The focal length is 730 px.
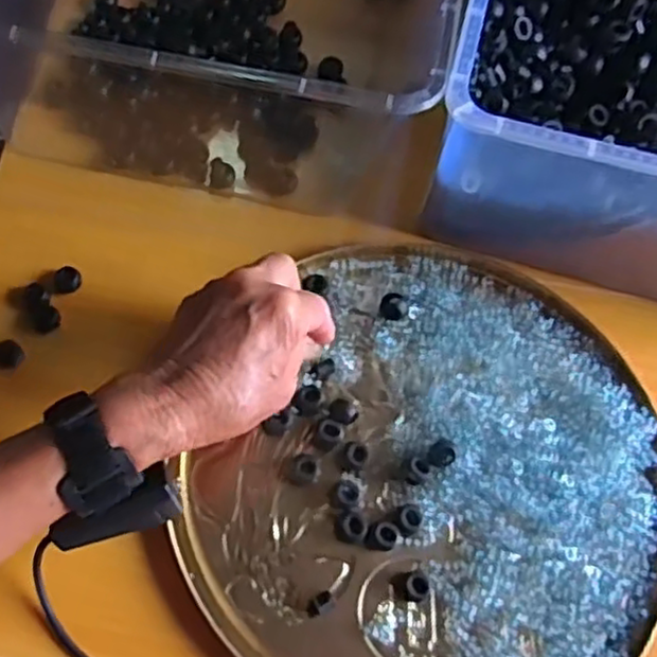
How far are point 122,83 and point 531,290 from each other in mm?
317

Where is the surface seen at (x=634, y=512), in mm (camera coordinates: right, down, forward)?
(169, 108, 471)

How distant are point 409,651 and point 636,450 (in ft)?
0.593

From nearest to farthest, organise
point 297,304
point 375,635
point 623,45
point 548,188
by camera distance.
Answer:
point 297,304 < point 375,635 < point 548,188 < point 623,45

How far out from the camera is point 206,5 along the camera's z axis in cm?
57.0

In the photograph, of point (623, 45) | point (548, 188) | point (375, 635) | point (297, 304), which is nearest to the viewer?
point (297, 304)

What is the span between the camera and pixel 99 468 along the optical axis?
323 millimetres

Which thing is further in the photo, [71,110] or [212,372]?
[71,110]

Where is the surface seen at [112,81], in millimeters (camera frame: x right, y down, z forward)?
(-158, -178, 518)

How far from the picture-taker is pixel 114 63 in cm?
51.7

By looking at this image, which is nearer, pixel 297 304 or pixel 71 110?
pixel 297 304

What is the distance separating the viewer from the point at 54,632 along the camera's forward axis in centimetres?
38.7

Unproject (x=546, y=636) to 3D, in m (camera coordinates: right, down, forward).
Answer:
(0.115, 0.173, 0.439)

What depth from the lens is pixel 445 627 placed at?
43.4 centimetres

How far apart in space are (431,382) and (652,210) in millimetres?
149

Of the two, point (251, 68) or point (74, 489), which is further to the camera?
point (251, 68)

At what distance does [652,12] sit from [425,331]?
0.240 metres

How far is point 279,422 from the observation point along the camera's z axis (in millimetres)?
456

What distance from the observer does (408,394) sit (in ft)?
1.576

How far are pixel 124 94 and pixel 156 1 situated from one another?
10.0cm

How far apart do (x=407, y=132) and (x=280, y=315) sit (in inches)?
9.19

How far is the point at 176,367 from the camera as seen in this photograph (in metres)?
0.354

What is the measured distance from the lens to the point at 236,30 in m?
0.561
